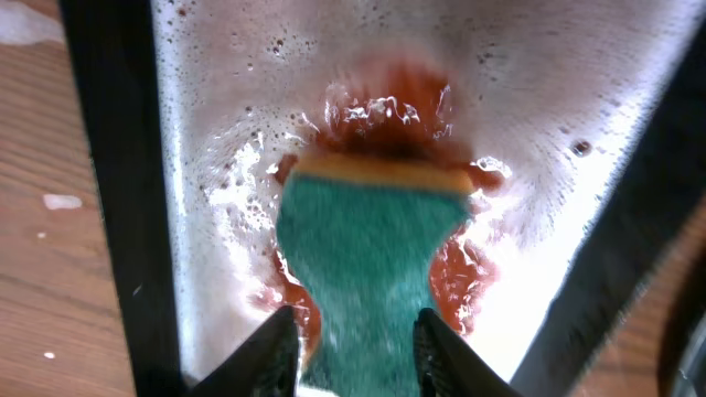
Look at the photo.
### Give me the range from the camera to the spot at pixel [475, 142]. (in inches) No need to be exact. Write numbers in words.
Five inches

### Camera-to-spot at pixel [137, 136] range? (in inches) No need to be exact. Write numbers in words.
Five inches

### Distance, the spot at pixel [471, 164] to the spot at pixel [122, 120]? (in inches) No need to be exact. Write numbers in words.
Five inches

### So how far is the spot at pixel [136, 291] from the spot at pixel [475, 142]? (in inches) No need to be exact. Write numbers in words.
Six inches

### What's the spatial distance between the spot at pixel [137, 136] and the spot at pixel [426, 49]? (in inches) No need to be exact. Write numbers in words.
Four inches

### i need the depth for the spot at pixel [122, 120]
(in inches) No need to be exact. Write numbers in words.
Five inches

### Less than 3 inches between the lens and the spot at pixel [462, 64]? (yes/no)
No

